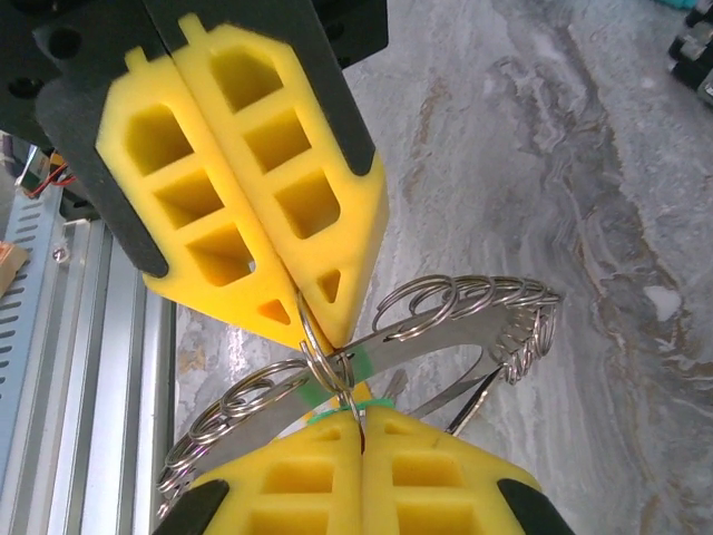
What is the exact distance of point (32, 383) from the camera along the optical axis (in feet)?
0.90

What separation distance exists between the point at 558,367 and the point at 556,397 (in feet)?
0.05

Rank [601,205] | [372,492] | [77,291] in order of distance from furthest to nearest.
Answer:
[77,291]
[601,205]
[372,492]

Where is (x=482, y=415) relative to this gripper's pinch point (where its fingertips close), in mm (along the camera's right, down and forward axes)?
(66, 43, 139)

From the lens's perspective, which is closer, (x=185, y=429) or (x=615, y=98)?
(x=185, y=429)

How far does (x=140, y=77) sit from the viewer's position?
2.96 inches

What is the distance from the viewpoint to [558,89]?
1.087ft

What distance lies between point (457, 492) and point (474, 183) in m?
0.27

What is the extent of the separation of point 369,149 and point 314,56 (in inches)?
0.74

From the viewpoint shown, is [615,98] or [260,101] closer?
[260,101]

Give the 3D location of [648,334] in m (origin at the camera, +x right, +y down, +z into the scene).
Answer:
(0.162, 0.037, 0.240)

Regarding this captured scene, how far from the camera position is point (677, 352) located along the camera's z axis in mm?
234

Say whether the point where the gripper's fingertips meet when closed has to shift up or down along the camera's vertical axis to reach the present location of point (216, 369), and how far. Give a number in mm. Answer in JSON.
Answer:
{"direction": "down", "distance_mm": 26}

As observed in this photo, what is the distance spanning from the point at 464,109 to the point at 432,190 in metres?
0.08

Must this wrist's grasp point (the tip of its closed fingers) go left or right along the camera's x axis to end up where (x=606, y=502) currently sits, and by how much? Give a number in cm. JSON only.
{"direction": "right", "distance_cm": 11.9}

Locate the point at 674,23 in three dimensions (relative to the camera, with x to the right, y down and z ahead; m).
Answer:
(0.255, -0.196, 0.347)

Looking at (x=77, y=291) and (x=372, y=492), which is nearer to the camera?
(x=372, y=492)

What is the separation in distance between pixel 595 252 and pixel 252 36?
0.26 metres

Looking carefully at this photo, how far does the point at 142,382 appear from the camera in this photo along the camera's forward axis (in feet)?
0.87

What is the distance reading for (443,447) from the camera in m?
0.07

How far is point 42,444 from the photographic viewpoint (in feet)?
0.84

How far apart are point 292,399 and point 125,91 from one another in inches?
2.87

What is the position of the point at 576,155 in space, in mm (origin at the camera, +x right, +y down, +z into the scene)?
(152, -78, 301)

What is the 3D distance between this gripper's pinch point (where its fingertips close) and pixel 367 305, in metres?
0.18

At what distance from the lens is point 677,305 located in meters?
0.25

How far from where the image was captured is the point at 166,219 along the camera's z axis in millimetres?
80

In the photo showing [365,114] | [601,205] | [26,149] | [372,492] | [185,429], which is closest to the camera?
[372,492]
